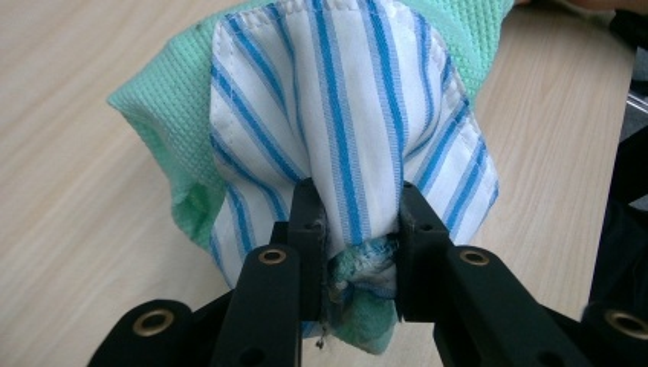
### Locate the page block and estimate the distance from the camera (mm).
not in frame

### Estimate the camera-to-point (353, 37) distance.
~84 mm

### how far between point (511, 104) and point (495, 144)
~40 mm

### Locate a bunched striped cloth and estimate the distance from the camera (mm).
(344, 115), 84 mm

